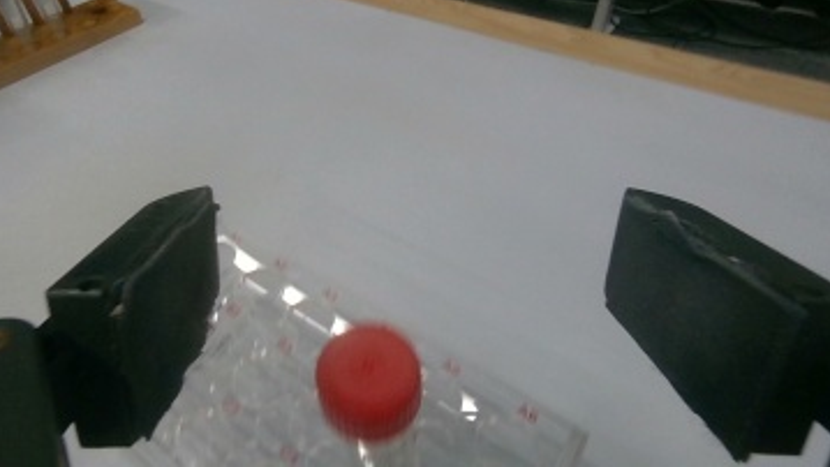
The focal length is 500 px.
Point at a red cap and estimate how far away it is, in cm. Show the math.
Position in the image: (368, 368)
Edges: (317, 382), (419, 382)
Size in pixels = 419 - 317 = 102 px
Actual size ≈ 1.9 cm
Distance = focal length * actual size / size in pixels = 500 * 1.9 / 102 = 9.3 cm
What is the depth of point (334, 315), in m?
0.174
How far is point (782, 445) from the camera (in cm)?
6.3
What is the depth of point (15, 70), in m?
0.433
